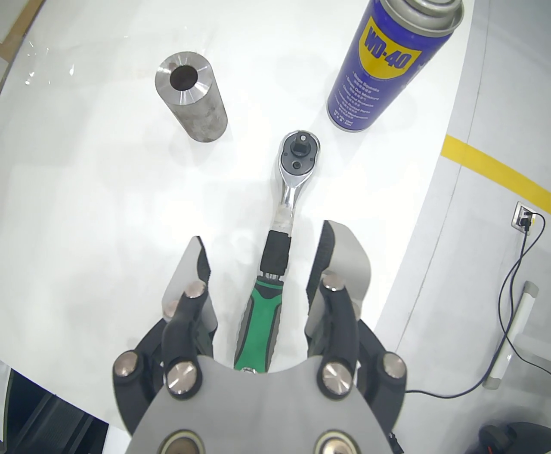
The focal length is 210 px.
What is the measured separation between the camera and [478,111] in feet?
2.715

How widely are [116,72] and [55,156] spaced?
0.096 m

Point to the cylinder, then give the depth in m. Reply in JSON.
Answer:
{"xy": [193, 101], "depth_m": 0.128}

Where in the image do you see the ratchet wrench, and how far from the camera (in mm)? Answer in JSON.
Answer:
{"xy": [292, 171], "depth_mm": 158}

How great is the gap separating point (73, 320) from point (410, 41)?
29.9cm

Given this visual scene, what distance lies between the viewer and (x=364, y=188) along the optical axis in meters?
0.178

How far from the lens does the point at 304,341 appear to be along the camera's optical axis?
17.5cm

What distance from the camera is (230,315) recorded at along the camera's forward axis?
17.5 cm

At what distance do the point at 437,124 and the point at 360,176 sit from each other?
0.308 feet

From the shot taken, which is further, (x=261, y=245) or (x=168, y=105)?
(x=261, y=245)

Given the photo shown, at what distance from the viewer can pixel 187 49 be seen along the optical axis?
0.180 meters

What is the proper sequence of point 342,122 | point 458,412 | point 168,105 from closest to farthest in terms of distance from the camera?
point 168,105
point 342,122
point 458,412

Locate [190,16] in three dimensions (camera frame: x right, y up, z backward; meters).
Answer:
(-0.073, 0.207, -0.181)

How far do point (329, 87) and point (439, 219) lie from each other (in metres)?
0.921

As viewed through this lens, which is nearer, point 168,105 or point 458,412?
point 168,105

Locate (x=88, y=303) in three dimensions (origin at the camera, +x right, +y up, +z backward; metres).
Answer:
(-0.152, -0.061, -0.173)

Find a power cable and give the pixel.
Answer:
(509, 280)

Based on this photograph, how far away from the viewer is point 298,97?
17.9 cm

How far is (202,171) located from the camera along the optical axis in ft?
0.583

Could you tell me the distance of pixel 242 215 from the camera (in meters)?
0.177
